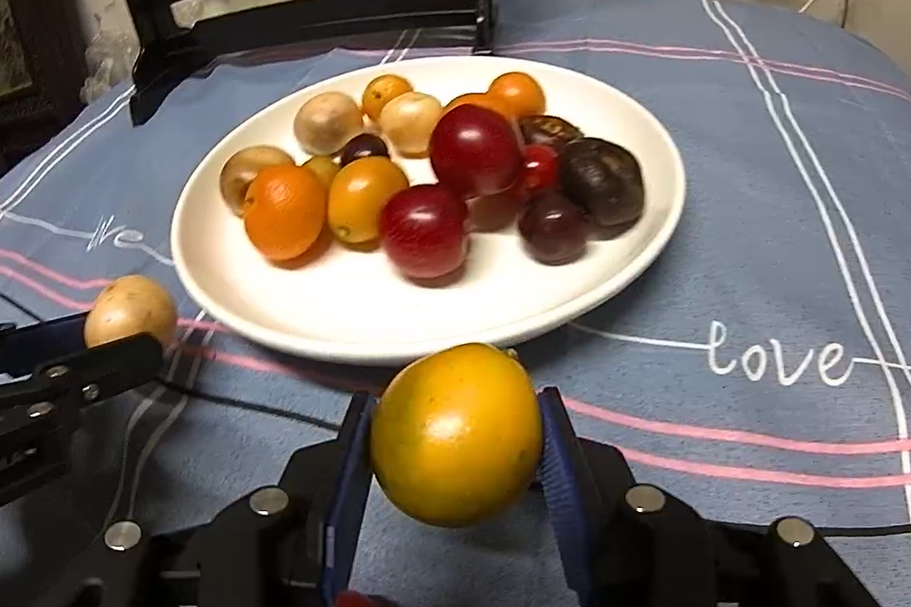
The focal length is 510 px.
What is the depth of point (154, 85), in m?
0.432
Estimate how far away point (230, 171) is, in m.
0.248
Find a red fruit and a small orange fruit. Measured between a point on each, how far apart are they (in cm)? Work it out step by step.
Red fruit: pixel (473, 145), depth ≈ 20.6 cm
Small orange fruit: pixel (288, 201), depth ≈ 21.5 cm
Gap across the image ≈ 8.4 cm
Depth gap = 21.5 - 20.6 = 0.9 cm
Total distance = √(gap across the image² + depth gap²) = √(8.4² + 0.9²) = 8.4 cm
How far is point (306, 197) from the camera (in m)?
0.218
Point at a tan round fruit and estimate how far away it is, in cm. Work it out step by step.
Position in the image: (330, 119)
Edges: (300, 144), (353, 100)
Size in pixels = √((353 - 300)² + (144 - 100)²) = 69 px
True size ≈ 4.2 cm
Depth = focal length · true size / size in pixels = 510 · 4.2 / 69 = 31.0 cm
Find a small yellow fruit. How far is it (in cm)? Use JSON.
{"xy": [455, 435], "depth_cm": 9.7}
